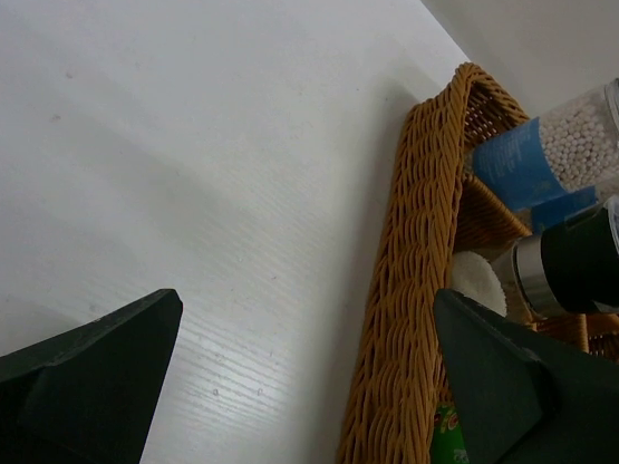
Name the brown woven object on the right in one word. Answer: Basket
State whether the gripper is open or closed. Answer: The gripper is open.
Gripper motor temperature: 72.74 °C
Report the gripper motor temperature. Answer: 72.74 °C
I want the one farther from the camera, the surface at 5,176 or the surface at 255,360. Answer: surface at 255,360
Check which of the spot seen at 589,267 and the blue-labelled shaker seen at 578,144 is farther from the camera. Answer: blue-labelled shaker
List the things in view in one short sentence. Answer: A wicker basket holding several containers sits on a white surface, with two dark gripper fingers in view.
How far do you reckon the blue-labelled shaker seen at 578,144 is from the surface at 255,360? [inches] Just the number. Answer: 9.2
